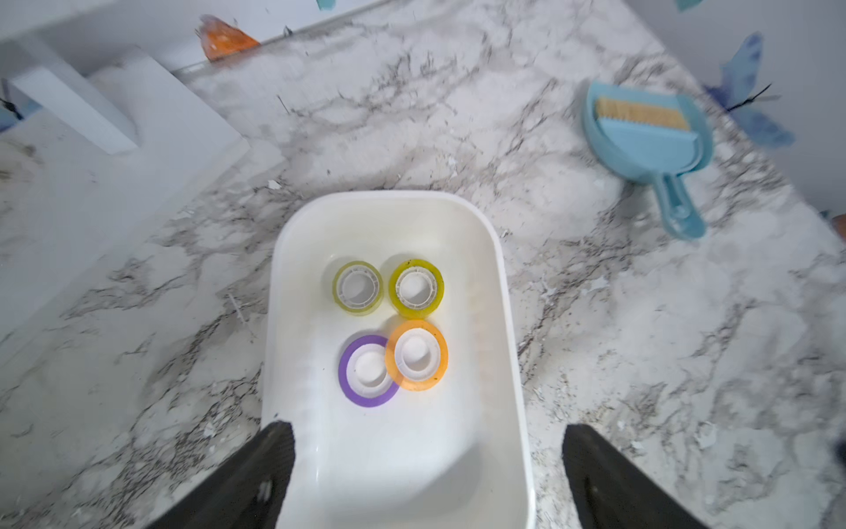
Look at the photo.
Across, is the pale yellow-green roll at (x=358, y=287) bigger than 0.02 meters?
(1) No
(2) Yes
2
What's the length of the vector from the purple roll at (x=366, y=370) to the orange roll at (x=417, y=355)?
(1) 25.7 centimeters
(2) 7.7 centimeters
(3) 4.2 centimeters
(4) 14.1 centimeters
3
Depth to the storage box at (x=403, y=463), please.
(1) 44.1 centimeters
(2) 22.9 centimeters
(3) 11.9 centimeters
2
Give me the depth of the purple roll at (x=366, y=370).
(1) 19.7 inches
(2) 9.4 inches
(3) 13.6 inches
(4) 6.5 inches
2
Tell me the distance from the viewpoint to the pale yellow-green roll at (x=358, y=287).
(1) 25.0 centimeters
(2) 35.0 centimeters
1
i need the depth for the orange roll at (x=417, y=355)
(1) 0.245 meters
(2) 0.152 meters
1
